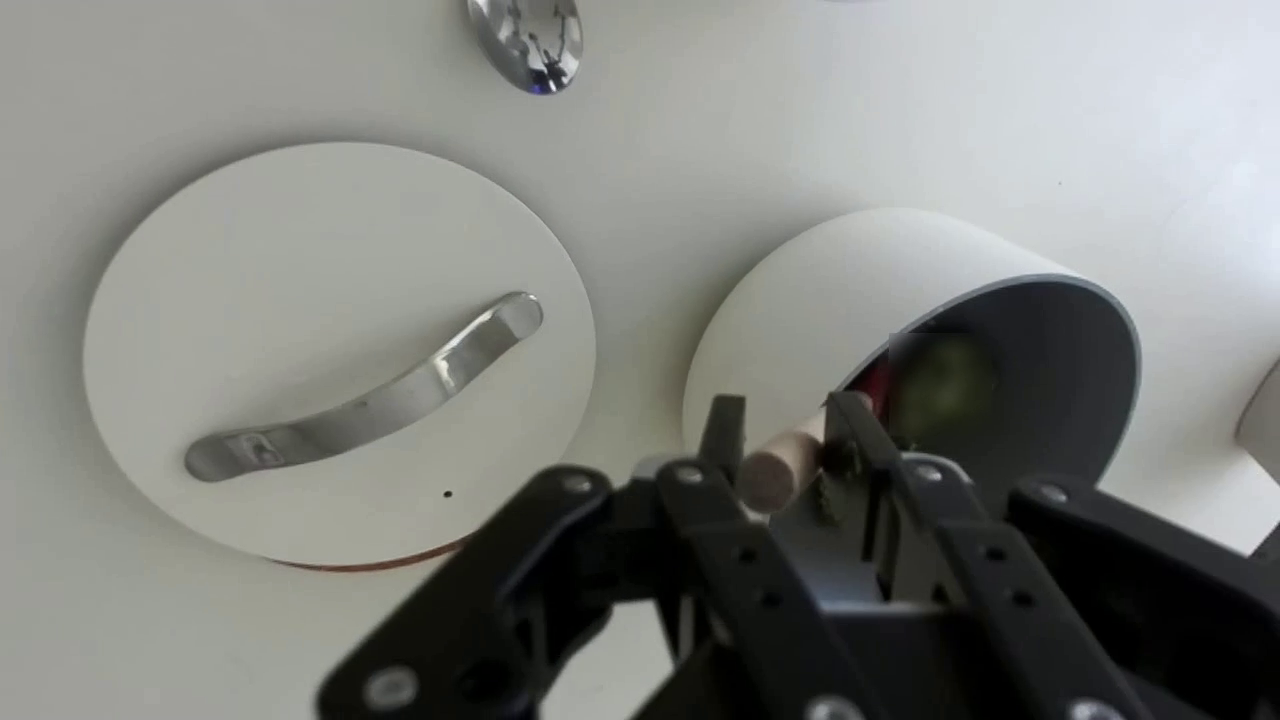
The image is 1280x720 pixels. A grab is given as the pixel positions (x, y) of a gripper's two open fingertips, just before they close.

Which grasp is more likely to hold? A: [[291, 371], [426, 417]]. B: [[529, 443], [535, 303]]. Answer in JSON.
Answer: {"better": "A", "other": "misses"}

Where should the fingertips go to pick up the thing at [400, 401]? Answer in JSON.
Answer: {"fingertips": [[356, 315], [373, 463]]}

